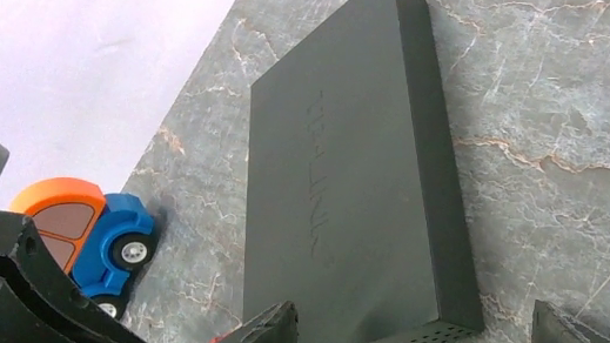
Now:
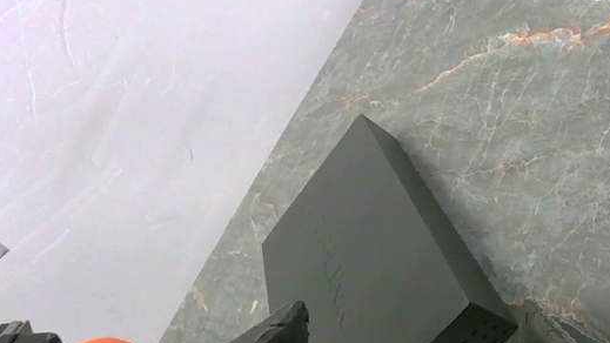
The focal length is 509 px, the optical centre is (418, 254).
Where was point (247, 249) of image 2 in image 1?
[233, 86]
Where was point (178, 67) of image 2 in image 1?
out of view
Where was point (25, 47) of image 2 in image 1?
out of view
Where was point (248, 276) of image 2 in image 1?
[238, 118]
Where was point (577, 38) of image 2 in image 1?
out of view
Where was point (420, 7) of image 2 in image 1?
out of view
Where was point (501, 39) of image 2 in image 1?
out of view
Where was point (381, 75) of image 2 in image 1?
out of view
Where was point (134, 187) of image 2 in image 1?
out of view
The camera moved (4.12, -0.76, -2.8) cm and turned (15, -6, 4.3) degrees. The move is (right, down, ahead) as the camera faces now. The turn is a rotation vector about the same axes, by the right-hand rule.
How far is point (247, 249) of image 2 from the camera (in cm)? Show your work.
Match in image 1: (233, 86)
Lens distortion: small
With the camera's turn undone = (233, 86) rotated by (-15, 6, -4.3) degrees = (292, 239)
Parallax in x = 292 − 247 = 45 px
Pixels from centre = 292 − 418 = -126 px
Depth = (focal length × move right − pixels from centre × move ahead) ÷ parallax = (509 × 4.12 − (-126) × (-2.8)) ÷ 45 = (2097.08 − 352.8) ÷ 45 = 1744.28 ÷ 45 = 38.8 cm
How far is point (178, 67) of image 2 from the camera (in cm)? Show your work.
Match in image 1: out of view, so can't triangulate
Depth by eye ≈ 45.6 cm
